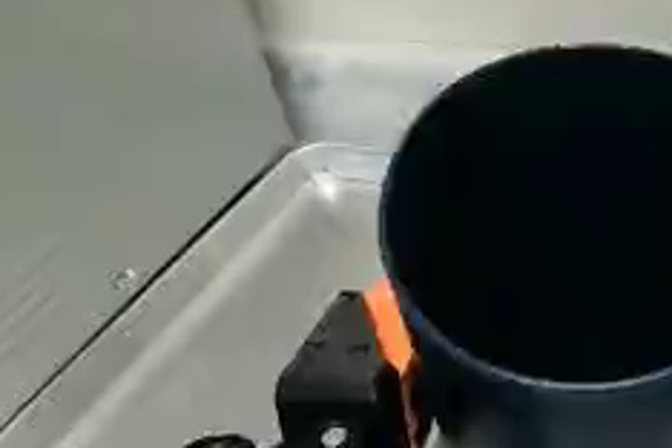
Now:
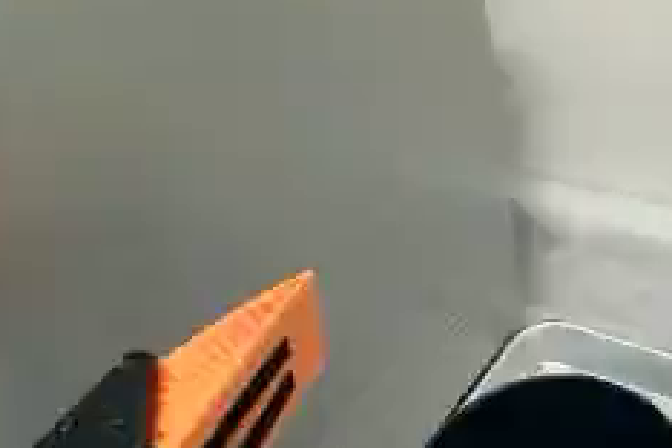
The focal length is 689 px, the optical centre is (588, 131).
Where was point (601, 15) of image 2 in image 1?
out of view
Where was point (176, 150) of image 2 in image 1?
out of view
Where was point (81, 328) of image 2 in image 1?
out of view
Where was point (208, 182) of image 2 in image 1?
out of view
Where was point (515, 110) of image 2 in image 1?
out of view
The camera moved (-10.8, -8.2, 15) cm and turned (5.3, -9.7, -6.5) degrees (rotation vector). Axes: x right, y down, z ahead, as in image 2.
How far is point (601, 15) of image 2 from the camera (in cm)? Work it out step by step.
Same point in image 1: out of view, so can't triangulate
Depth by eye ≈ 40.6 cm
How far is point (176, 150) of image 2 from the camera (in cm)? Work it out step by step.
Same point in image 1: out of view, so can't triangulate
Depth by eye ≈ 21.2 cm
